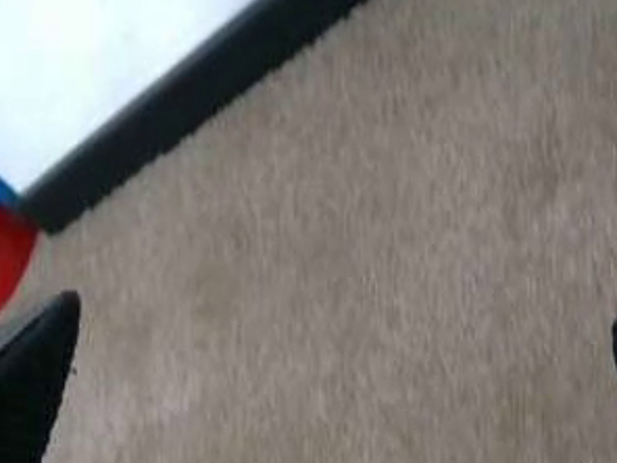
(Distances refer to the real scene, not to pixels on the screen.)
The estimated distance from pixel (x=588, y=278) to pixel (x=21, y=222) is 21.7 inches.
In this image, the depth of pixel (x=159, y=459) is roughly 18.1 inches.
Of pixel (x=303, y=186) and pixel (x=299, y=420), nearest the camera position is pixel (x=299, y=420).
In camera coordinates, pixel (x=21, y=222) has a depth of 26.9 inches.
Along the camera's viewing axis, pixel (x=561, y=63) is 16.0 inches out.
